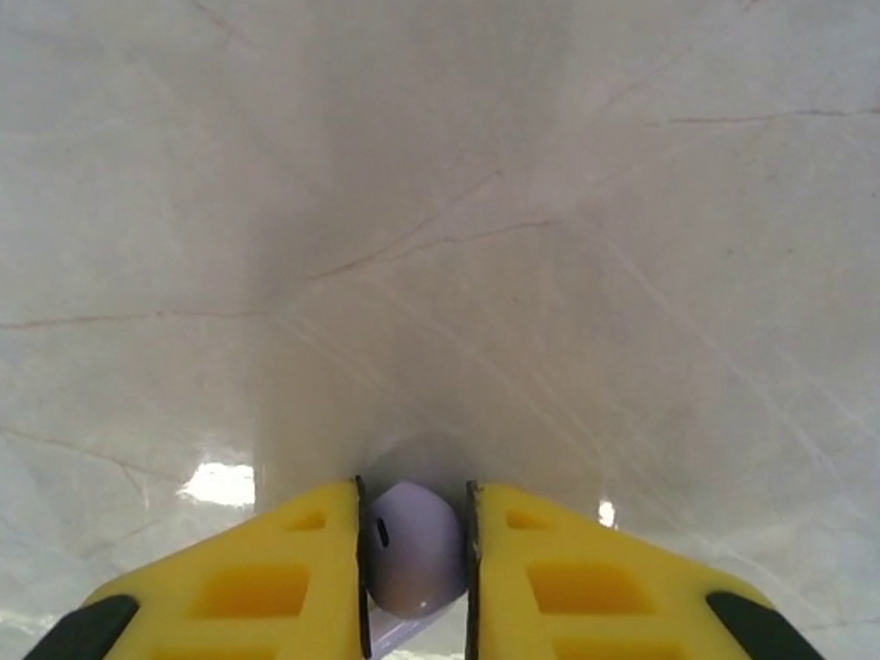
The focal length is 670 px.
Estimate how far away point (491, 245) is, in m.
0.082
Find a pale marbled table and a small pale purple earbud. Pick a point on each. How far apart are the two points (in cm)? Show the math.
Pale marbled table: at (416, 113), depth ~ 7.8 cm
Small pale purple earbud: at (416, 553), depth ~ 8.5 cm
Gap across the image ~ 5.4 cm
Depth gap = 8.5 - 7.8 = 0.7 cm
Straight-line distance = sqrt(gap across the image**2 + depth gap**2) = sqrt(5.4**2 + 0.7**2) = 5.4 cm
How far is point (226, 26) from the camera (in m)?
0.075
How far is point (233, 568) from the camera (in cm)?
6.9
